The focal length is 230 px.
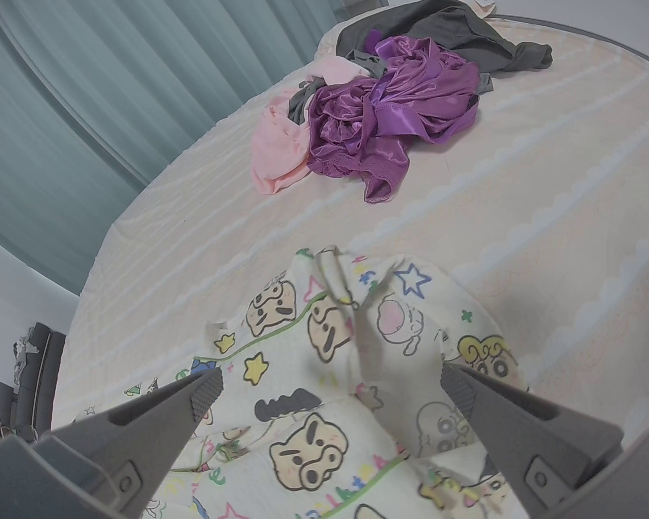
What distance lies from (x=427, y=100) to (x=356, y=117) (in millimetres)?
84

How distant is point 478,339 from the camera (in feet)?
0.409

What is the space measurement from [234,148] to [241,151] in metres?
0.065

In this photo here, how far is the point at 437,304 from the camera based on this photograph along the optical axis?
152 millimetres

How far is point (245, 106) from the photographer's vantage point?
87.1 cm

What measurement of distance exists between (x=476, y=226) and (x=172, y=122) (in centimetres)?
157.6

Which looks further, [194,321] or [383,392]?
[194,321]

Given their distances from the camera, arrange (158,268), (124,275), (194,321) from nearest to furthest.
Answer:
(194,321) → (158,268) → (124,275)

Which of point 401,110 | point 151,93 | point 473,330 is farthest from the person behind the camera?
point 151,93

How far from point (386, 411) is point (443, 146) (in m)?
0.260

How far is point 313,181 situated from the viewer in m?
0.295

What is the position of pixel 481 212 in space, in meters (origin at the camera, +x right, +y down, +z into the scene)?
(0.132, -0.039, 0.169)

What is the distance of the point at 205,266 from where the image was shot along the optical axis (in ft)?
1.019

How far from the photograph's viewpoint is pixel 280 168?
30.7cm

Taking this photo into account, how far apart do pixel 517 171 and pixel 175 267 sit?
1.591 feet

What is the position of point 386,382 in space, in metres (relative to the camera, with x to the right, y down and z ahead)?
(0.041, 0.082, 0.141)

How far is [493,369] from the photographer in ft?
0.363

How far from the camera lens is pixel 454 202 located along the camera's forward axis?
18.7 centimetres

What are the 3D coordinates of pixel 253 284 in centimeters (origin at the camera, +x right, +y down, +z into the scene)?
(-7.7, 2.7, 24.4)

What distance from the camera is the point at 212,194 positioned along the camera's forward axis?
44.2cm

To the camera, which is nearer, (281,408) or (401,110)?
(281,408)

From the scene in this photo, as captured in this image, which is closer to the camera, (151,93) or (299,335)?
(299,335)

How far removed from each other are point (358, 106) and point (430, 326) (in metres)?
0.244
